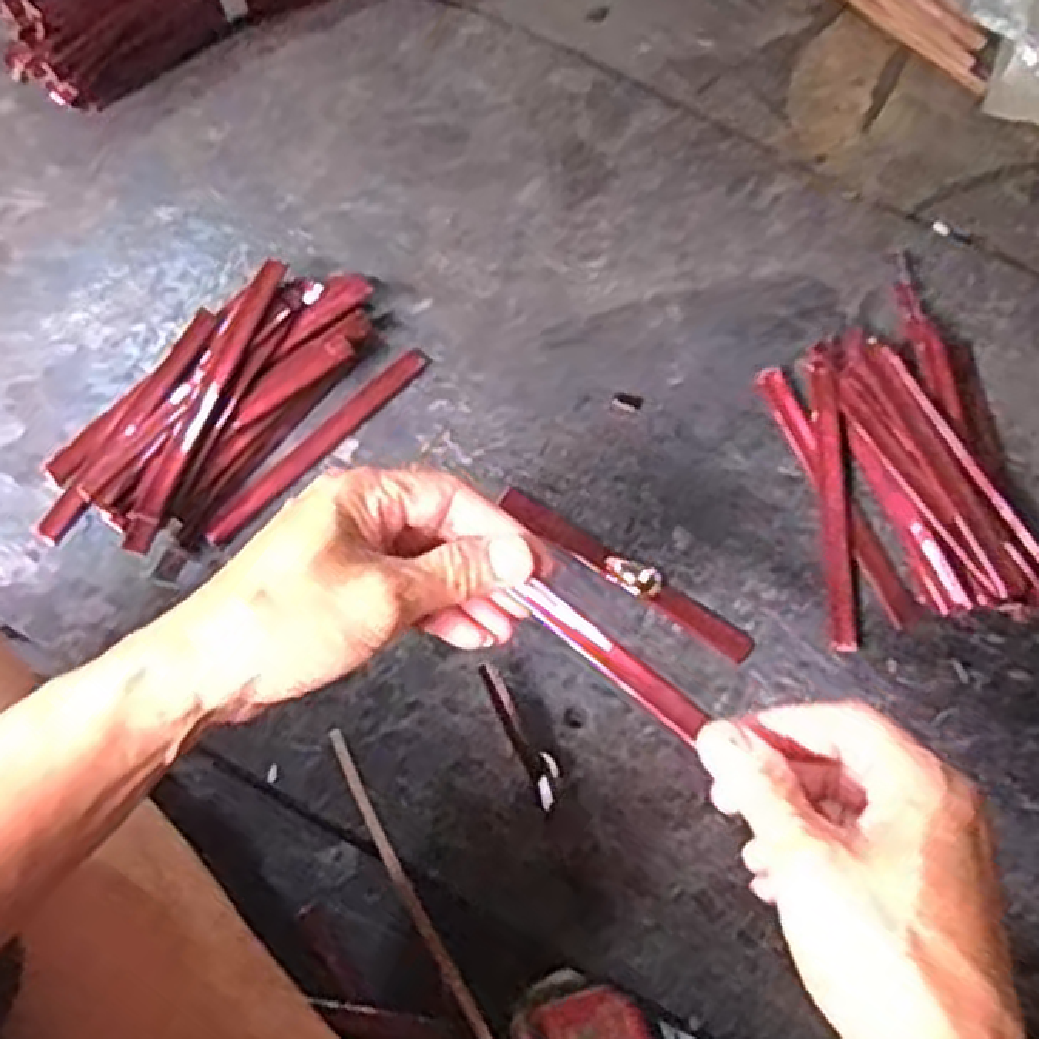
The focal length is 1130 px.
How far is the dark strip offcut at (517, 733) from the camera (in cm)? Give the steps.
Endpoints: (486, 663), (554, 809)
True size ≈ 7.7 cm
Size in the image = √((554 - 486)² + (809 - 663)²) = 161 px
Distance from the camera = focal length · true size / size in the image = 1130 · 7.7 / 161 = 54.0 cm
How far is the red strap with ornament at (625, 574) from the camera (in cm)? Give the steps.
Endpoints: (503, 494), (752, 652)
True size ≈ 14.9 cm
Size in the image = √((752 - 503)² + (652 - 494)²) = 295 px
Distance from the camera = focal length · true size / size in the image = 1130 · 14.9 / 295 = 57.1 cm
